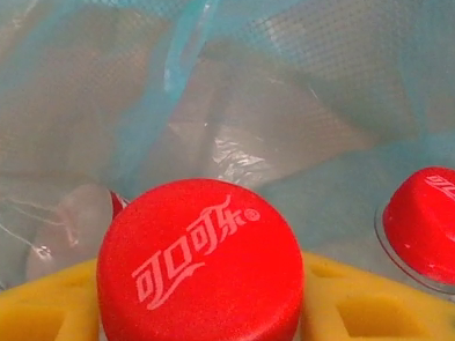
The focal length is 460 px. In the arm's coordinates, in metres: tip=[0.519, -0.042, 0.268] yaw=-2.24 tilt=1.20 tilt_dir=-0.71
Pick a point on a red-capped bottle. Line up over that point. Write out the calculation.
Red-capped bottle: pixel (198, 273)
Where the gripper would land: (196, 278)
Offset right in the image ≈ -0.003 m
Offset up in the image ≈ -0.011 m
Image right, in the arm's axes = (cos(yaw), sin(yaw)) = (cos(-2.24), sin(-2.24)) = (-0.620, -0.784)
Image up, in the arm's axes = (-sin(yaw), cos(yaw)) = (0.784, -0.620)
Move = offset right × image right + offset up × image up = -0.003 × (-0.620, -0.784) + (-0.011) × (0.784, -0.620) = (-0.007, 0.009) m
Goal = tip + move = (0.519, -0.042) + (-0.007, 0.009) = (0.512, -0.033) m
Length of the move = √((-0.007)² + 0.009²) = 0.011 m
Lined up already (within 0.02 m)? 0.011 < 0.02, so yes
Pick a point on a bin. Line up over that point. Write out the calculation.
Bin: pixel (49, 1)
Where the gripper would land: (196, 278)
Offset right in the image ≈ -0.054 m
Offset up in the image ≈ 0.113 m
Image right, in the arm's axes = (cos(yaw), sin(yaw)) = (cos(-2.24), sin(-2.24)) = (-0.620, -0.784)
Image up, in the arm's axes = (-sin(yaw), cos(yaw)) = (0.784, -0.620)
Move = offset right × image right + offset up × image up = -0.054 × (-0.620, -0.784) + 0.113 × (0.784, -0.620) = (0.122, -0.028) m
Goal = tip + move = (0.519, -0.042) + (0.122, -0.028) = (0.641, -0.070) m
Length of the move = √(0.122² + (-0.028)²) = 0.125 m
Lined up already (within 0.02 m)? 0.125 ≥ 0.02, so no
